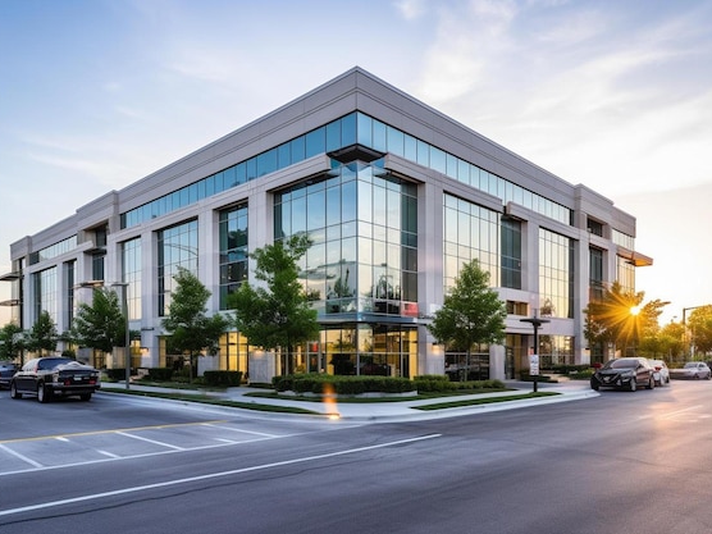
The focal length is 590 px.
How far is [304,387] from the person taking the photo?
81.7ft

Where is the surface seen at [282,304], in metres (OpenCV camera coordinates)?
(-3.28, 1.65, 25.95)

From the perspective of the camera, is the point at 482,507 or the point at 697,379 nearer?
the point at 482,507

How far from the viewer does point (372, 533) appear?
6.69 m

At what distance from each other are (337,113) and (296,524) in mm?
26989

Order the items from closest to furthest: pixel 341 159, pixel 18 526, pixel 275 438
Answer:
pixel 18 526, pixel 275 438, pixel 341 159

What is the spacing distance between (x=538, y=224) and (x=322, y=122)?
21351mm

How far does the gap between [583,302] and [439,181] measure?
23.6m

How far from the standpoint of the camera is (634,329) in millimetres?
50013

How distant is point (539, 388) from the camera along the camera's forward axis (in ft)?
109

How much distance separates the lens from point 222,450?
40.8ft

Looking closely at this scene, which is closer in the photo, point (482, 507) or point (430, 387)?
point (482, 507)

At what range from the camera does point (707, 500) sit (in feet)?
26.8

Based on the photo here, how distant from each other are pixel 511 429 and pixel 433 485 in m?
7.30

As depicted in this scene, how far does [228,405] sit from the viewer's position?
21.1 m

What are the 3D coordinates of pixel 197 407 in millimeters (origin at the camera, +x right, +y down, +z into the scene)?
(-5942, 5288, 21851)

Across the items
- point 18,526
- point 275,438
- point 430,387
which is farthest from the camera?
point 430,387

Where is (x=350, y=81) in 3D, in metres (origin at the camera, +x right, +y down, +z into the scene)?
(-0.31, -9.78, 30.85)

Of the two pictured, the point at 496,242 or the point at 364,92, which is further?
the point at 496,242

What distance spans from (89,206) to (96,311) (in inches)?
858

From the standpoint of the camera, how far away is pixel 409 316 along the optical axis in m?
32.8

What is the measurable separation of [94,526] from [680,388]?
3432 cm

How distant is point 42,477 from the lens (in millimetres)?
9863
